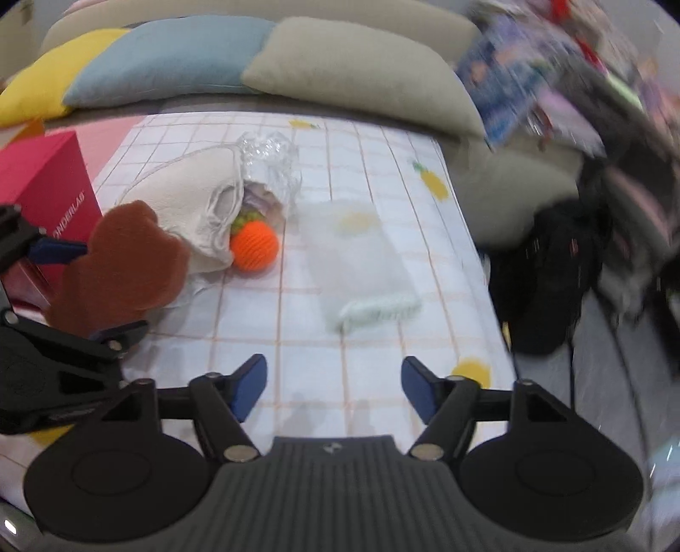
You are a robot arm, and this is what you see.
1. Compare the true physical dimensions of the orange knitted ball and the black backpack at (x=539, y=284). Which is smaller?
orange knitted ball
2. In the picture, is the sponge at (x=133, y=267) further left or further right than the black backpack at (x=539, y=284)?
left
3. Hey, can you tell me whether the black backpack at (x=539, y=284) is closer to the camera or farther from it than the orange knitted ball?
farther
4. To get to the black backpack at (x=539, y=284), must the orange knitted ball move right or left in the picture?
right
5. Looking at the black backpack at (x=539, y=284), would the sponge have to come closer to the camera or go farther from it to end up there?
farther
